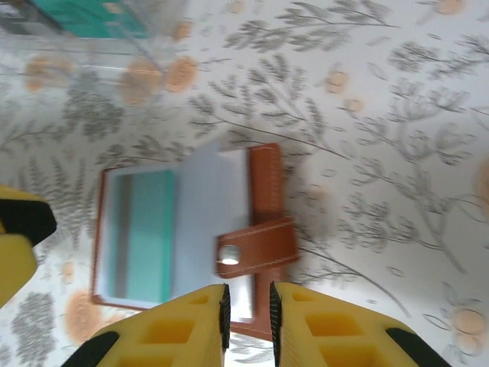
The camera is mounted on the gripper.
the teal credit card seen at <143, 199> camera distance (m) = 0.208
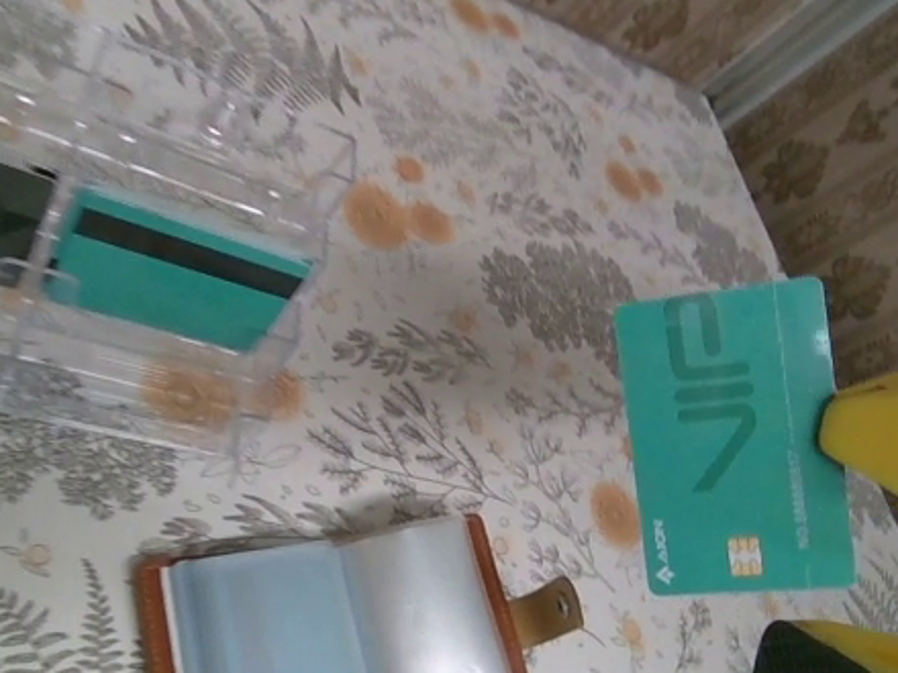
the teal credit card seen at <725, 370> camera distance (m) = 0.214
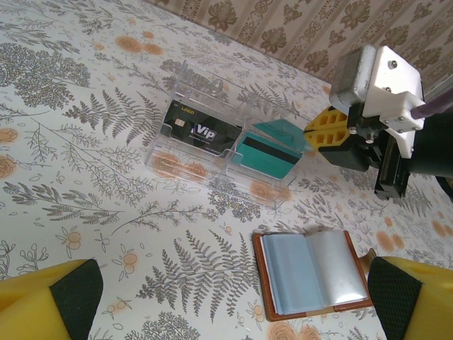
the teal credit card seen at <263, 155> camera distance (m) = 0.377
